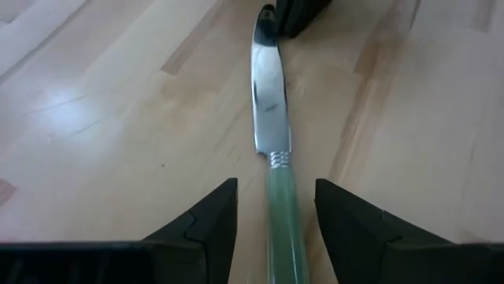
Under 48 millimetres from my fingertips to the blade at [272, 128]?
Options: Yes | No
Yes
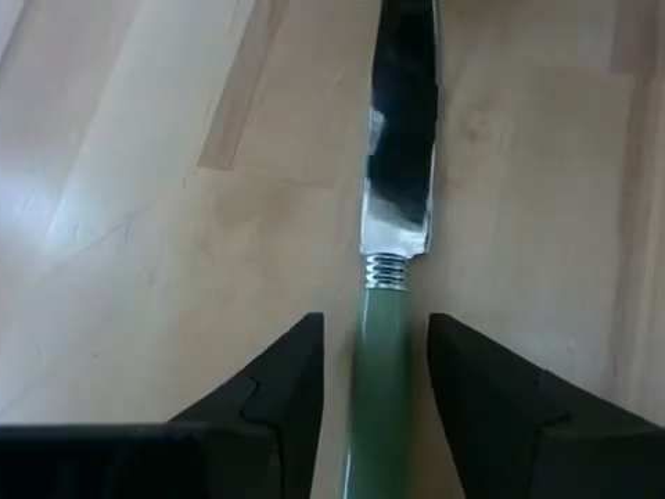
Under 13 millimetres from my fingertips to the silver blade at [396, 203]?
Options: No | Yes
No
